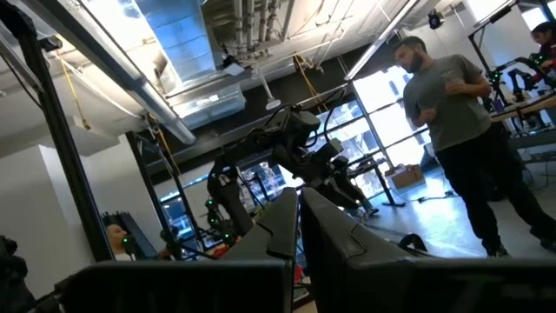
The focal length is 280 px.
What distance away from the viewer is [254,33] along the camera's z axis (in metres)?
3.485

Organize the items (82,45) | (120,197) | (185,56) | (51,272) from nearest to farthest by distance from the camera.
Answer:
1. (82,45)
2. (185,56)
3. (51,272)
4. (120,197)

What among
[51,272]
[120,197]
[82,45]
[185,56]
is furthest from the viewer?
[120,197]

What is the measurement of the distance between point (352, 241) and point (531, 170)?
452.0cm

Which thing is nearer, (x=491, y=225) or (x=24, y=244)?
(x=491, y=225)

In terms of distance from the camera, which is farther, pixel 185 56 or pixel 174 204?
pixel 174 204

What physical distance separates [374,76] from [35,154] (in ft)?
18.090

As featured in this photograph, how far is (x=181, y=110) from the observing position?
4.363 m

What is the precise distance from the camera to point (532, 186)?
3.182 meters

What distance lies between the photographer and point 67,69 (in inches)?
113.33

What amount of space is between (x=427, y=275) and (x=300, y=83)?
5.436 meters

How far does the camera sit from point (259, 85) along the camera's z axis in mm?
5236

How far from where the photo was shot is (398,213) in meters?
4.395

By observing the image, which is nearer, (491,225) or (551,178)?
(491,225)

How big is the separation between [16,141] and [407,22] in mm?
6061

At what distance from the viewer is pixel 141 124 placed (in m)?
4.496

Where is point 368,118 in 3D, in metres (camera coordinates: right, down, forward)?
(1.745, -0.693, 5.330)

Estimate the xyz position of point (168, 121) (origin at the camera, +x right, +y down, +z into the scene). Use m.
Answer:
(-1.472, -0.470, 3.888)

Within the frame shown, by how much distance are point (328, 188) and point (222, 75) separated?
11.645ft

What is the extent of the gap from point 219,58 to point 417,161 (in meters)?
4.069

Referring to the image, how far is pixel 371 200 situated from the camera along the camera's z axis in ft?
17.122

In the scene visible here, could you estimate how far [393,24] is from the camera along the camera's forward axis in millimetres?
4559

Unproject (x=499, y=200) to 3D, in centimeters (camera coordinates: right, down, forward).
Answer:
(255.7, 51.5, 321.0)
